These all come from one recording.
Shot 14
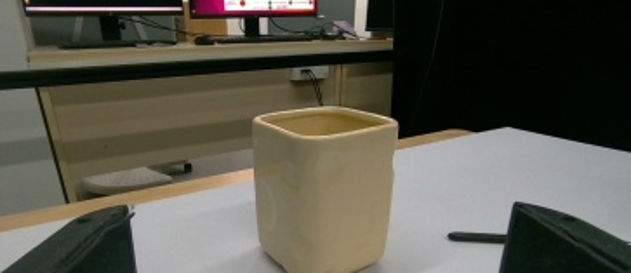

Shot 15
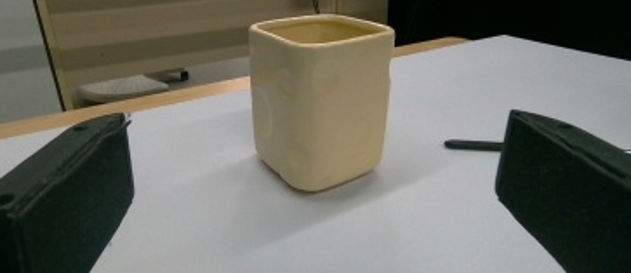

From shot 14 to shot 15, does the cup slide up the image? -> yes
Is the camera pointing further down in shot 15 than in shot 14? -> yes
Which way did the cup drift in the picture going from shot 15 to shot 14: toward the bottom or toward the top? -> toward the bottom
